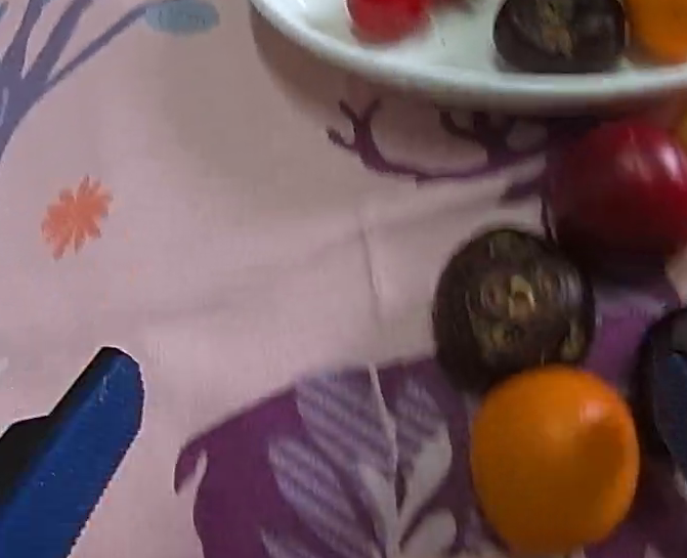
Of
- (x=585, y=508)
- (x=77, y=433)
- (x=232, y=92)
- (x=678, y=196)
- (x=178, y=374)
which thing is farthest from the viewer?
(x=232, y=92)

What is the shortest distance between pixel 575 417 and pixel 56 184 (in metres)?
0.205

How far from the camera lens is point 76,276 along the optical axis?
0.673 feet

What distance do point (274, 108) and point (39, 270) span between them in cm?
10.5

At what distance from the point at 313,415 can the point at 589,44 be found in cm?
13.5

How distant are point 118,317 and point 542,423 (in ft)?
0.440

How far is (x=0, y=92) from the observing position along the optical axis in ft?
0.917

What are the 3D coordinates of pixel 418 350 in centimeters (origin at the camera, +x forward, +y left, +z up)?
(16.7, -2.0, -1.9)

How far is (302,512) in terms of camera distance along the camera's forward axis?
6.06 inches

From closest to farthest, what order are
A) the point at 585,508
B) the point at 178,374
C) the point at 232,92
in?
the point at 585,508 → the point at 178,374 → the point at 232,92

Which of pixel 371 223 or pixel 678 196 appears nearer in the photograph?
pixel 678 196

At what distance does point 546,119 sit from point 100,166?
0.164 meters

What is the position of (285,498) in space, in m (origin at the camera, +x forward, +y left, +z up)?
(0.156, 0.016, -0.057)

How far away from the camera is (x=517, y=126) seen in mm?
190

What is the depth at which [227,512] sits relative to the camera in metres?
0.158

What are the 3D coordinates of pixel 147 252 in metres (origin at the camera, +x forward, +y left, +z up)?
(0.202, 0.065, 0.007)

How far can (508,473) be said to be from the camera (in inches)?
4.67

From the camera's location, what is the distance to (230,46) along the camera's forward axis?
24.7 centimetres

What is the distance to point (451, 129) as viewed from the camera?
0.648ft

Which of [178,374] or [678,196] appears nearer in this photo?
[678,196]

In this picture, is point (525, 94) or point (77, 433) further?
point (525, 94)

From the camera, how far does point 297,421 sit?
0.542ft

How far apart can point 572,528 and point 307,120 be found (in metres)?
0.156
